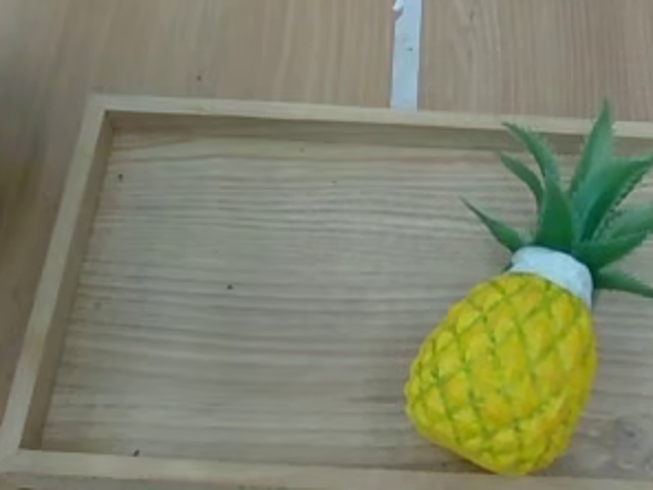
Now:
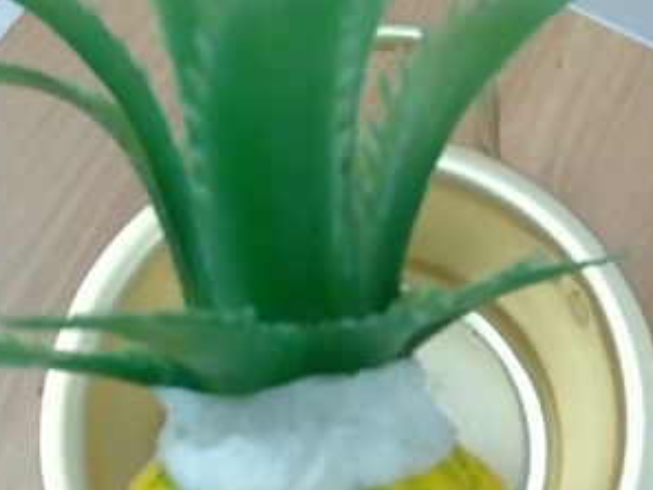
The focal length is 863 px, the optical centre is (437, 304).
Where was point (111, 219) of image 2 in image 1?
out of view
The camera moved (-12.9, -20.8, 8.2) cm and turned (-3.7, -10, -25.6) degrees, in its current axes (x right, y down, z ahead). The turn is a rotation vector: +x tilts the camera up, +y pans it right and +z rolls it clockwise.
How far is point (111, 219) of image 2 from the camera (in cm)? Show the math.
Match in image 1: out of view, so can't triangulate
Depth ≈ 35.2 cm
